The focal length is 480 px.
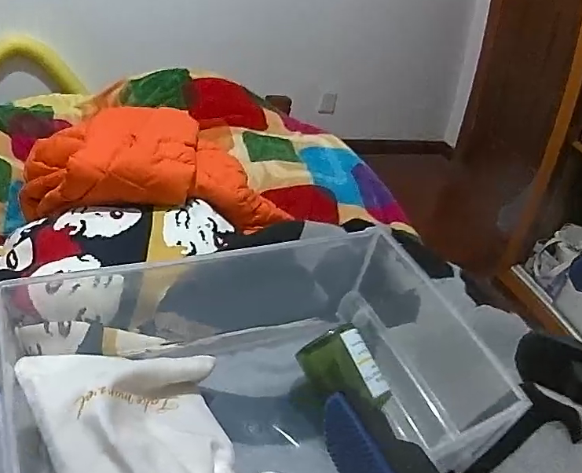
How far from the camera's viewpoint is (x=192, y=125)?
0.586 meters

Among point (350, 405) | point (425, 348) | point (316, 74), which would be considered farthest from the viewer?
point (316, 74)

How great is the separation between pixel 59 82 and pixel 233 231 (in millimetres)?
1364

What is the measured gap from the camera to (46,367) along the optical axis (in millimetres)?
206

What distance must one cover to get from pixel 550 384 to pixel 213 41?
183.6 centimetres

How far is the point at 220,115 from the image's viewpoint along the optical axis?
90.7 centimetres

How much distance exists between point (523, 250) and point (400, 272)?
148.6 centimetres

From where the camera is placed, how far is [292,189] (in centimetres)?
76.3

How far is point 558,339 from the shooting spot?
0.141m

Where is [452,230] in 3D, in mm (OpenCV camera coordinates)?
(707, -32, 2022)

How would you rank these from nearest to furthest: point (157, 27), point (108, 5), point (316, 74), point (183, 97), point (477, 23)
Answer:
point (183, 97) < point (108, 5) < point (157, 27) < point (316, 74) < point (477, 23)

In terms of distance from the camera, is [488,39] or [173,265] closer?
[173,265]

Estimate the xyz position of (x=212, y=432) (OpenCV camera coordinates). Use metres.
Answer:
(-0.036, 0.098, 0.227)

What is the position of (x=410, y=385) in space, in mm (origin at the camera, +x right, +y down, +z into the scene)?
(86, 99, 316)

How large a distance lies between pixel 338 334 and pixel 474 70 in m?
2.506

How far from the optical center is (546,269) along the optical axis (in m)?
1.531

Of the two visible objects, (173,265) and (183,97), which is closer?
(173,265)

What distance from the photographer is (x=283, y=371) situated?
0.315 metres

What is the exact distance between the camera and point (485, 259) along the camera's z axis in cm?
187.9

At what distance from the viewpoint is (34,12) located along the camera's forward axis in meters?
1.354

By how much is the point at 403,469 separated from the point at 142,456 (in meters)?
0.142

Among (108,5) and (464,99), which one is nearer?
(108,5)

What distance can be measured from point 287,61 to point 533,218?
1.157m
